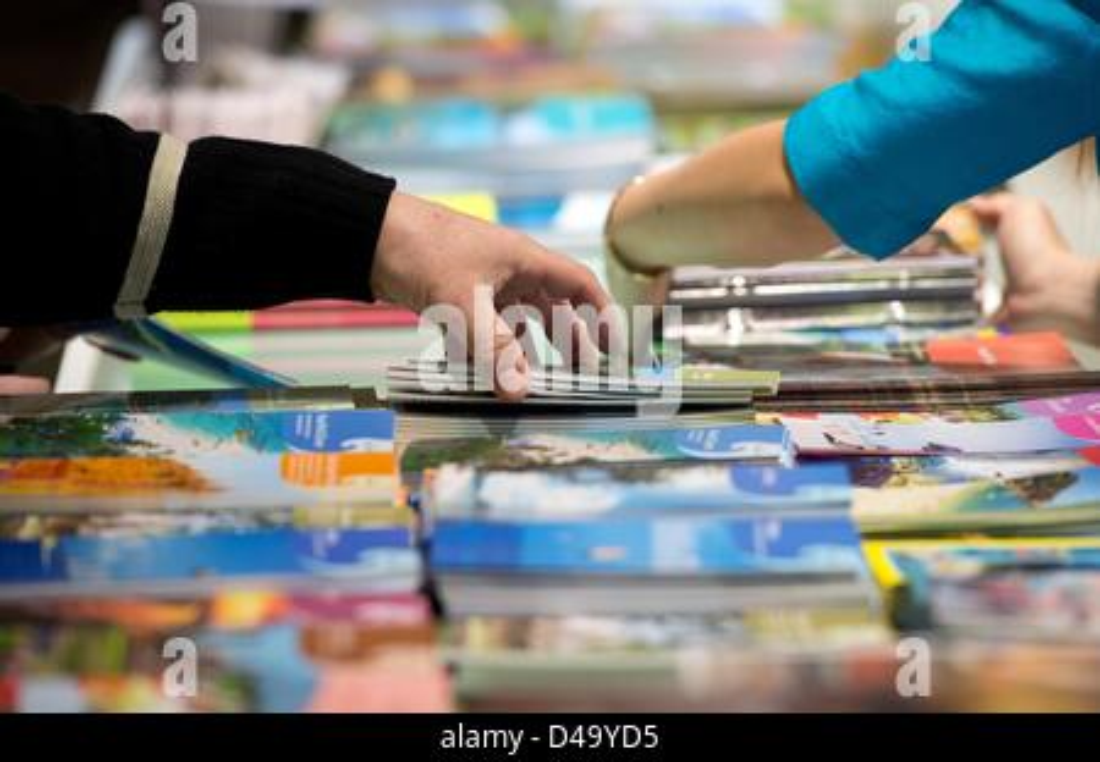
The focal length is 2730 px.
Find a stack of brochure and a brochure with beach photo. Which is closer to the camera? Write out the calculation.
Stack of brochure: pixel (578, 389), depth ≈ 151.1 cm
Brochure with beach photo: pixel (636, 489), depth ≈ 133.3 cm
Depths: 133.3 < 151.1
Closer to the camera: brochure with beach photo
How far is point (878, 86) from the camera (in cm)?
161.1
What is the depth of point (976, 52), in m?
1.57
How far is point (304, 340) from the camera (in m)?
1.88
